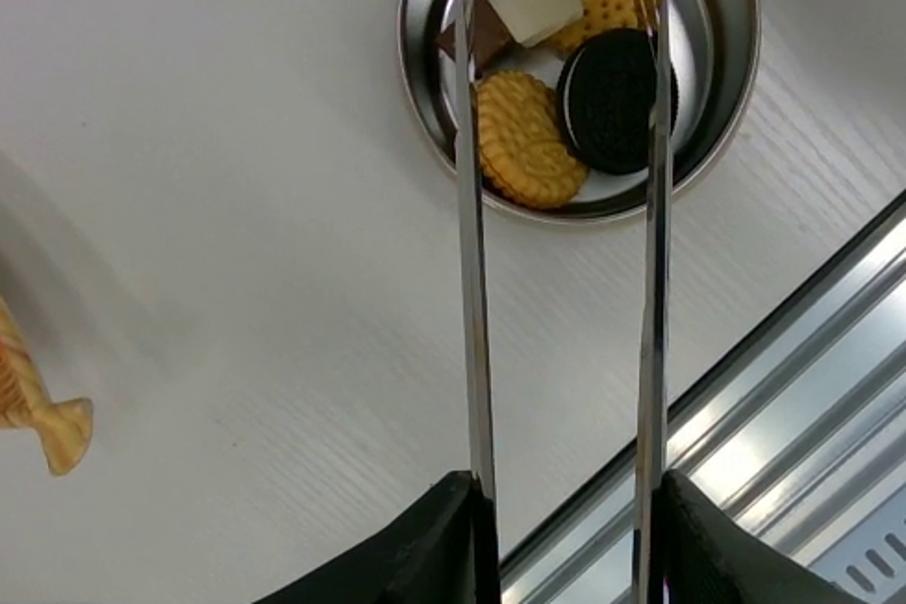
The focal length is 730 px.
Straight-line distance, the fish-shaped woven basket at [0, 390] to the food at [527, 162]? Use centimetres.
21 cm
